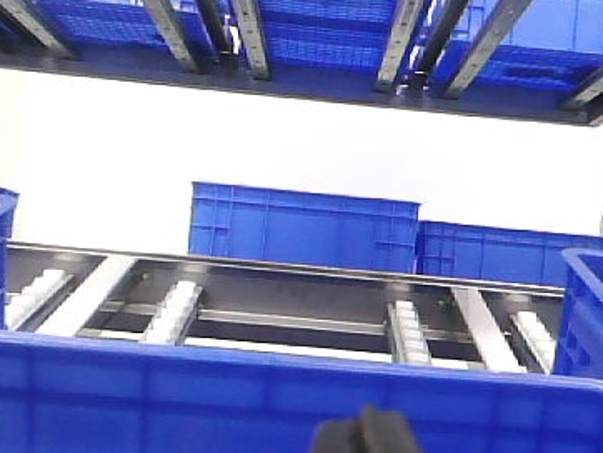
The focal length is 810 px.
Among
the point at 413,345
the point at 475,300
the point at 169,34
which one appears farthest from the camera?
the point at 169,34

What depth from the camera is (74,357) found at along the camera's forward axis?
1.483 ft

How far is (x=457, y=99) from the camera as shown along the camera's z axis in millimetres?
1547

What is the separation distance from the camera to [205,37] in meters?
1.39

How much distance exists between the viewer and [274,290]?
1.02 metres

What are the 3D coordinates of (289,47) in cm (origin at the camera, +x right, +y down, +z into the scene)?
(-2.1, -31.3, 145.0)

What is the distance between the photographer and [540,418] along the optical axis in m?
0.45

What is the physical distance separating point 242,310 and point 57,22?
674 mm

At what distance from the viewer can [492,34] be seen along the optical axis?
122.1 cm

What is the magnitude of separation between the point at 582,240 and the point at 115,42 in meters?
0.90

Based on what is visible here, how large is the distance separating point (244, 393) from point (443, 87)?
3.817 ft

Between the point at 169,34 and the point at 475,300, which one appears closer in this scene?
the point at 475,300

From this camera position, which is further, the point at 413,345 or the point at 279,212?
the point at 279,212

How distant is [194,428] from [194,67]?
3.686ft

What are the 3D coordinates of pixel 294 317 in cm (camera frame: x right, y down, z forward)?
(-0.9, 11.4, 102.3)

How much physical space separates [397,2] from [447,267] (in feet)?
1.52

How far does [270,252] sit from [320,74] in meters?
0.45

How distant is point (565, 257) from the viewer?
693 millimetres

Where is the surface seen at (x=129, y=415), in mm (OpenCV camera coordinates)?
(-95, 105, 459)

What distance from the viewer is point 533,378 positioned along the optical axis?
44.8 cm

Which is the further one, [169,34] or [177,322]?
[169,34]

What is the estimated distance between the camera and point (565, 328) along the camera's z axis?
2.191 feet

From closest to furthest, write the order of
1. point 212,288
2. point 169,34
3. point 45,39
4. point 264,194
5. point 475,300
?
point 475,300 → point 212,288 → point 264,194 → point 169,34 → point 45,39
